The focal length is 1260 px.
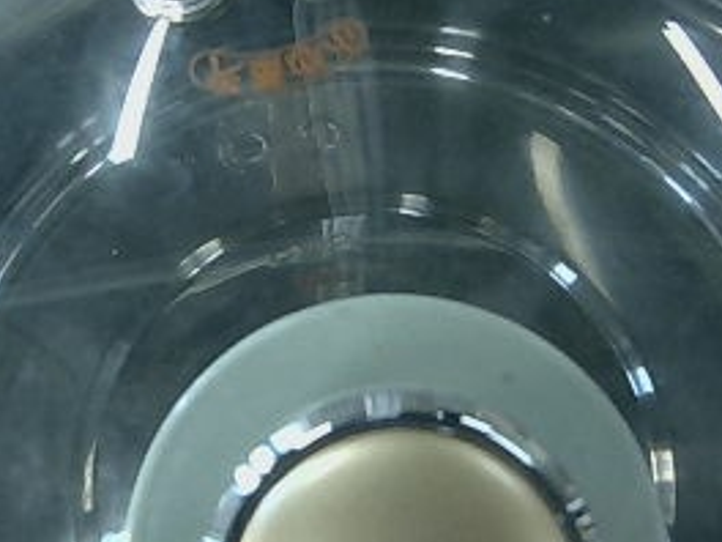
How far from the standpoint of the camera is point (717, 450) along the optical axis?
206mm

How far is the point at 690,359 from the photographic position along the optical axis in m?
0.206

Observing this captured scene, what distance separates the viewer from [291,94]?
0.747 feet

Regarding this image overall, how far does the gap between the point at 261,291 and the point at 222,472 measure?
60mm

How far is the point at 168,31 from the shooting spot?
0.215 m

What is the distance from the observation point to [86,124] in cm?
22.1

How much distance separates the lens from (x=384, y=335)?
0.155m

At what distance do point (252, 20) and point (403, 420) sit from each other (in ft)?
0.313

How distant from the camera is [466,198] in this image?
0.737ft

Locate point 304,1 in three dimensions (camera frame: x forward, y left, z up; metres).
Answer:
(0.214, 0.010, 0.046)

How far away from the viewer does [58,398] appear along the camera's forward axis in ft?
0.712

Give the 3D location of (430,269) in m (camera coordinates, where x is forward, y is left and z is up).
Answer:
(0.210, -0.011, 0.000)

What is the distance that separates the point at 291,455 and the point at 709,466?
0.089 meters

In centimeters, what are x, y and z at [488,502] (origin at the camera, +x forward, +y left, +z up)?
(14.3, -1.4, -2.6)

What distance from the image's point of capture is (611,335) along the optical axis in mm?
208

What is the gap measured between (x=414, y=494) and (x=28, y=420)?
9.5 cm
